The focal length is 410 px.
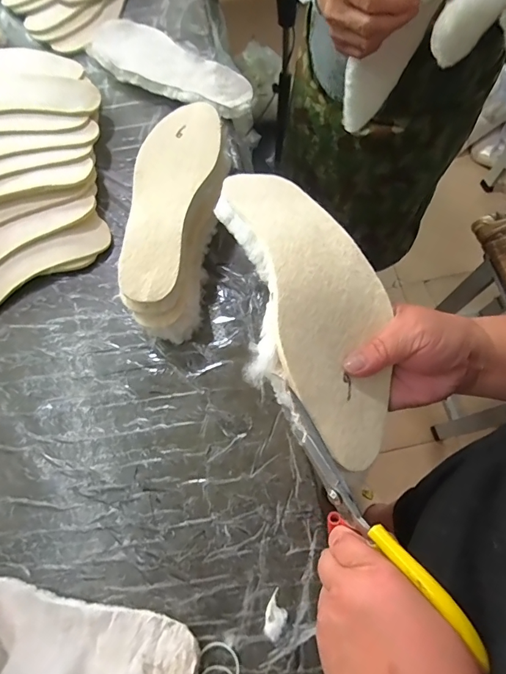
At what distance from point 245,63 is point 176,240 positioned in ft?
4.051

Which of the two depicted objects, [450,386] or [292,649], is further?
[292,649]

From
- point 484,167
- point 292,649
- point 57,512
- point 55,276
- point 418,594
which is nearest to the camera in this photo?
point 418,594

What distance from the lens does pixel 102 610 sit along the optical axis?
40.4cm

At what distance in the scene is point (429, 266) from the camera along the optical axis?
1374 millimetres

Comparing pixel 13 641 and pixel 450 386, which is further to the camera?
pixel 13 641

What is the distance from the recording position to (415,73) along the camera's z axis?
560 millimetres

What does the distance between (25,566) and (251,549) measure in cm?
23.6

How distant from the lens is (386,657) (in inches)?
7.97

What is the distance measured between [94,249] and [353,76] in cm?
38.0

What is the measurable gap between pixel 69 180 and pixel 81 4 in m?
0.357

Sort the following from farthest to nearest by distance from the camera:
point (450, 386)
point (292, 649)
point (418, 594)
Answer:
point (292, 649) → point (450, 386) → point (418, 594)

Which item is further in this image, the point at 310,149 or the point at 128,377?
the point at 310,149

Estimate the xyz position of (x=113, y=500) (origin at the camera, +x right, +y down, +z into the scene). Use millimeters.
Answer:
(-152, 178, 451)

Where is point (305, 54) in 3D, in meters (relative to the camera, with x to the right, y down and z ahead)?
(0.085, -0.456, 0.667)

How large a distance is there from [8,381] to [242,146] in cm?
44.7

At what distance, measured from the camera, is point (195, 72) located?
1.995 ft

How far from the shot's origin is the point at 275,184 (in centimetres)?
35.9

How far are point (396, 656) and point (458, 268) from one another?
53.43 inches

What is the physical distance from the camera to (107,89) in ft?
2.094

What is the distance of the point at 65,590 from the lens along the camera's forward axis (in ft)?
1.378

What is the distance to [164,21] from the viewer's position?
0.677m

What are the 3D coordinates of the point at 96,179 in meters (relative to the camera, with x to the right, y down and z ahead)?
(-0.219, -0.220, 0.578)
